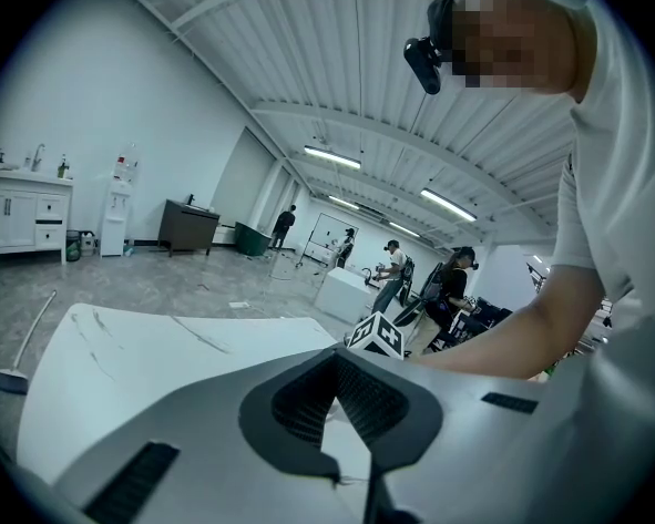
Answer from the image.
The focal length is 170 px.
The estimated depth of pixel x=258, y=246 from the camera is 4.09m.
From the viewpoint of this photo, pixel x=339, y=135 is 2.85m away.
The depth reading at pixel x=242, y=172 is 3.52m.
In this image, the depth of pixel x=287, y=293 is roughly 2.89m.
